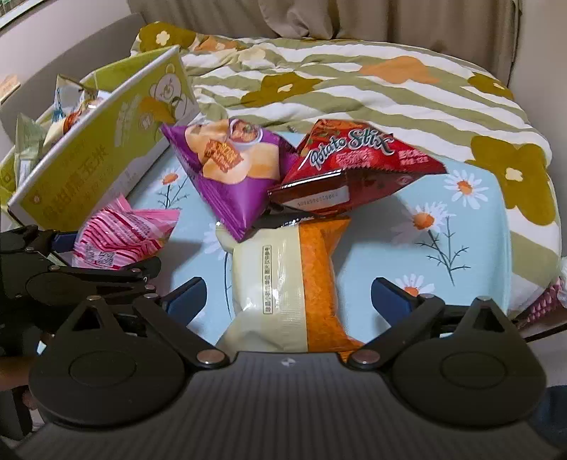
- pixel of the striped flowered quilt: (354, 92)
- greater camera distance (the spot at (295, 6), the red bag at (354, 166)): The spot at (295, 6).
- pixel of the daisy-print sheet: (478, 226)
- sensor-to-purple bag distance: 0.186 m.
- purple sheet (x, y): No purple sheet in view.
